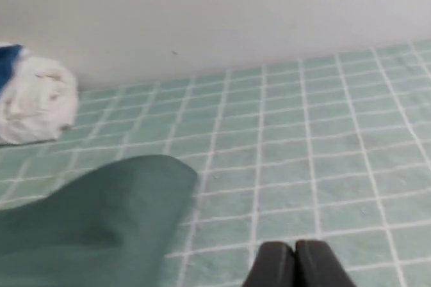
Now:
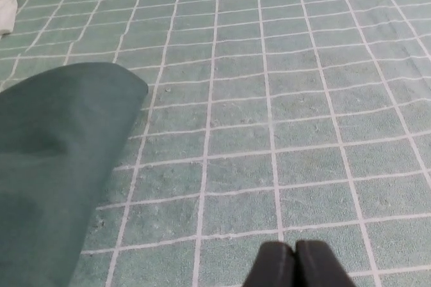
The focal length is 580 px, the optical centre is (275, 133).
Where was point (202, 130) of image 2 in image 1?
[249, 216]
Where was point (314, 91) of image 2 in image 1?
[359, 173]
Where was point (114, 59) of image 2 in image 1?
[166, 148]
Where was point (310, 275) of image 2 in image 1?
on the gripper
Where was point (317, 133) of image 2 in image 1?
[363, 216]
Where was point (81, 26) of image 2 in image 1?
[136, 117]
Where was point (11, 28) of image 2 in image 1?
[71, 122]
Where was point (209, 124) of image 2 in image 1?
[256, 210]
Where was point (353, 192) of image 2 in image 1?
[401, 278]
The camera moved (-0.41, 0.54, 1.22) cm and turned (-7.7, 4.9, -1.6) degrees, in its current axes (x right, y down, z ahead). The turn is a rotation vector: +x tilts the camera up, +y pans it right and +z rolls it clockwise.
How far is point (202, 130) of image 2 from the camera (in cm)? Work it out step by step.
In image 1: (249, 216)
Lens distortion: small
With the camera's turn undone = (249, 216) rotated by (7.7, -4.9, 1.6) degrees = (198, 136)
Disparity in y = 136 − 130 = 6 px, too small to triangulate
Depth by eye ≈ 44.5 cm
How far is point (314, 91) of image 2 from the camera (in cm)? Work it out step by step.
In image 1: (359, 173)
Lens distortion: small
With the camera's turn undone = (359, 173) rotated by (7.7, -4.9, 1.6) degrees = (309, 97)
Disparity in y = 97 − 91 = 6 px, too small to triangulate
Depth by eye ≈ 48.3 cm
